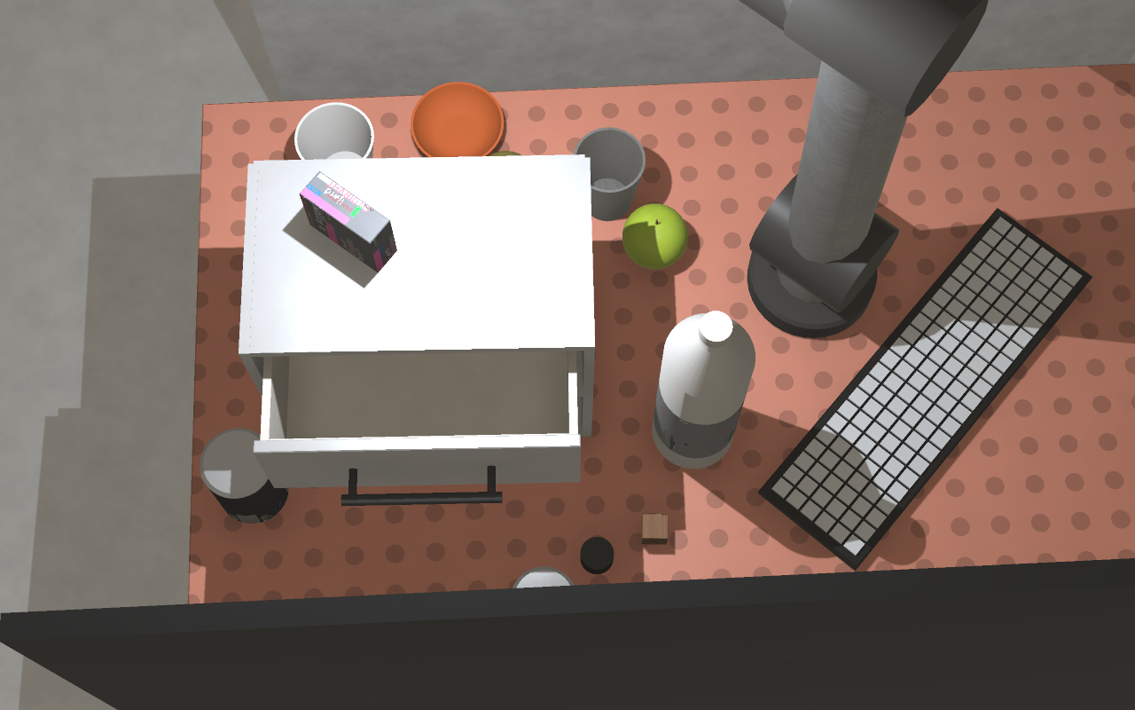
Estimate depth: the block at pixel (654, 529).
Approximately 1.75 m.

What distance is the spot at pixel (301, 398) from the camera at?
1.68 m.

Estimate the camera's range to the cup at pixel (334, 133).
I'd estimate 1.90 m.

